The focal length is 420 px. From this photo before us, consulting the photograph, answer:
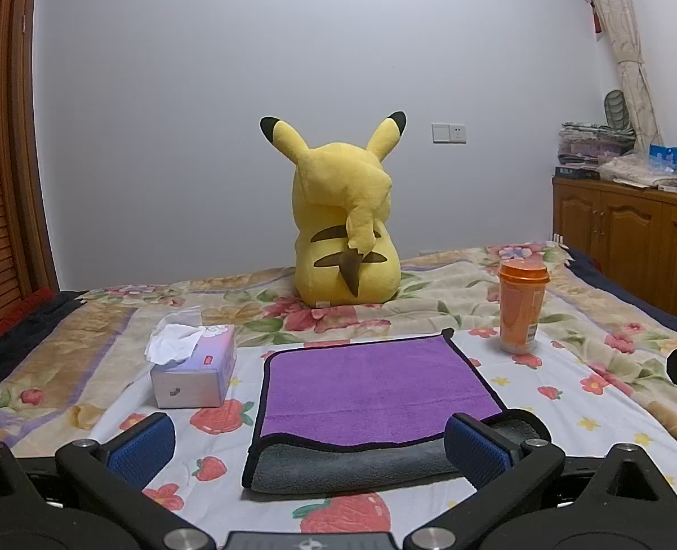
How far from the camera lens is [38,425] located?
43.2cm

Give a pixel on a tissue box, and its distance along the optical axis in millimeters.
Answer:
[196,369], 485 millimeters

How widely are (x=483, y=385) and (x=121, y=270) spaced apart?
180.2 centimetres

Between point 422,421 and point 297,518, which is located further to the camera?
point 422,421

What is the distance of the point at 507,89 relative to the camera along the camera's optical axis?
71.87 inches

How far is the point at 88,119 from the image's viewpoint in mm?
1618

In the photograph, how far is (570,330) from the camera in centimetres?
70.5

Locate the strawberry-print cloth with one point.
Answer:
(603,411)

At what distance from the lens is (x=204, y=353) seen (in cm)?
51.7

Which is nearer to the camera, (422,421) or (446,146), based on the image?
(422,421)

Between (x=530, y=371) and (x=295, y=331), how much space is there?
0.432m

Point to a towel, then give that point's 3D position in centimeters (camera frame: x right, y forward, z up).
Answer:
(373,386), at (4.6, 52.6, -14.3)

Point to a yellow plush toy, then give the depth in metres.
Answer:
[345,217], 0.877 metres

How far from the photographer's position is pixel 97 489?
65 millimetres

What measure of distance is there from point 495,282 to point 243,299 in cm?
63.3

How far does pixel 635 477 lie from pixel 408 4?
2.120 m

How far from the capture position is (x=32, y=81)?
151.1 cm

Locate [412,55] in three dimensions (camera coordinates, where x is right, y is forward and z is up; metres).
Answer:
(0.354, 1.752, 1.032)

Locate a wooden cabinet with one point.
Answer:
[658,245]

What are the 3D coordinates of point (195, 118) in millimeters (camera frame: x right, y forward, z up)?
(-622, 1702, 710)

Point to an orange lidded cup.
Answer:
(521, 305)

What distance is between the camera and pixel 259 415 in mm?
470

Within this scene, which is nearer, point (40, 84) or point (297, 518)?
point (297, 518)
